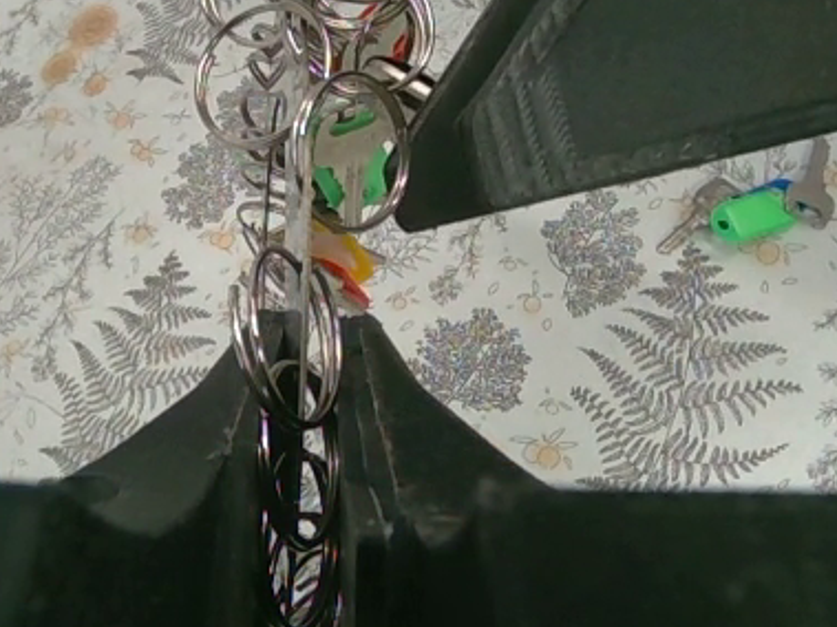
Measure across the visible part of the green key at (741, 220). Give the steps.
Real size ≈ 3.9 cm
Edge pixels: (711, 230), (784, 206)
Size in pixels = √((784 − 711)² + (230 − 206)²) = 77 px
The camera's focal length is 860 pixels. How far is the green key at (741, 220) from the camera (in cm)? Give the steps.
Distance = focal length × real size ÷ size in pixels = 860 × 3.9 ÷ 77 = 43.6 cm
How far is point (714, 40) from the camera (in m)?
0.101
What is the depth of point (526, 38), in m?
0.099
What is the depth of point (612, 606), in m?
0.031
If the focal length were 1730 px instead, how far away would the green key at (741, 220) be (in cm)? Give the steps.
Distance = focal length × real size ÷ size in pixels = 1730 × 3.9 ÷ 77 = 87.6 cm
